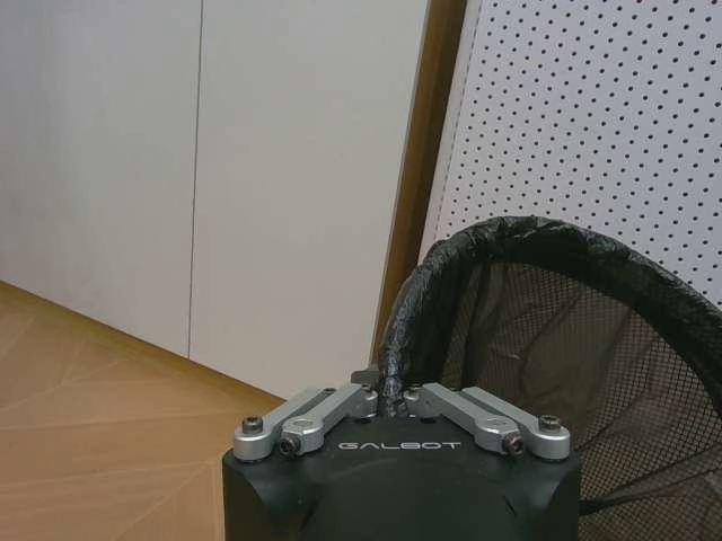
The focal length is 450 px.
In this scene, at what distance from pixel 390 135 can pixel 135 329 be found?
68.6 centimetres

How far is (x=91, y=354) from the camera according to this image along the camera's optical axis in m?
1.006

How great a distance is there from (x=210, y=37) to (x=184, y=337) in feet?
1.799

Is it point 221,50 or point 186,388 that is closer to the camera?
point 221,50

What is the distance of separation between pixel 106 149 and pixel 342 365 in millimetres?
622

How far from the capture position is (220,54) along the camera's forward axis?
71.3 cm

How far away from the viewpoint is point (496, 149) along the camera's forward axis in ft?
1.833

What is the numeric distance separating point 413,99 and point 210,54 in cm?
35.8

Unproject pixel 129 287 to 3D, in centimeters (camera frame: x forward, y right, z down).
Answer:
(92.3, -48.4, 2.0)

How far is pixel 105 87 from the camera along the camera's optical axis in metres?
0.826

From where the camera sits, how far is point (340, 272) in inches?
27.94

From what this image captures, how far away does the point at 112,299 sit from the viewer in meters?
0.951

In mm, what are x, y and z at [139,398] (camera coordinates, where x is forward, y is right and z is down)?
(887, -445, 240)

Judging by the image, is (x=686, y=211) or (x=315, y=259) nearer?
(x=686, y=211)

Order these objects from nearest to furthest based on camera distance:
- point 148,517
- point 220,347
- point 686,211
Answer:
point 686,211, point 148,517, point 220,347

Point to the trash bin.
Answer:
(564, 327)

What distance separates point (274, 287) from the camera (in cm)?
77.0

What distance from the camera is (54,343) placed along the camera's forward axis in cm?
102.5
